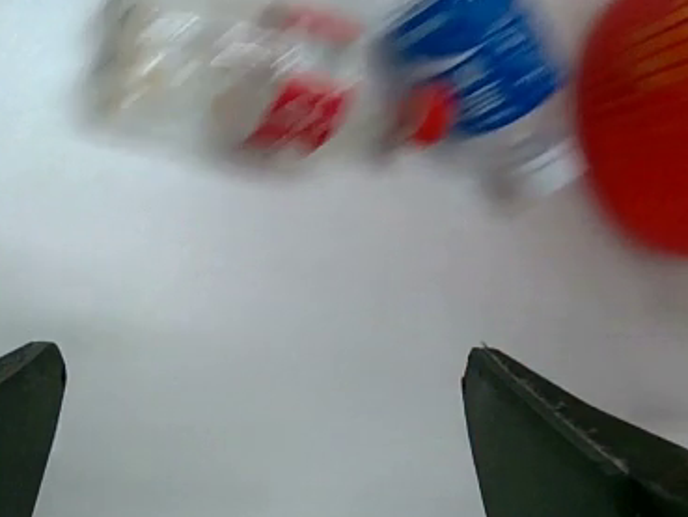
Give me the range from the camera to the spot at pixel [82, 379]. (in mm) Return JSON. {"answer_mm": 309}
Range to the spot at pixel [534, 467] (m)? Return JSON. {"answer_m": 0.108}
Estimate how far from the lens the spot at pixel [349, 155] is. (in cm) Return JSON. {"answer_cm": 37.4}
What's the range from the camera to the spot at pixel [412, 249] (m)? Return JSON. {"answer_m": 0.390}
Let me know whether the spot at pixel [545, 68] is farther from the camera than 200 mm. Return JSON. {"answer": true}
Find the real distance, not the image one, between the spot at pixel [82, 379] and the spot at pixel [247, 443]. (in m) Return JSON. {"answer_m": 0.084}
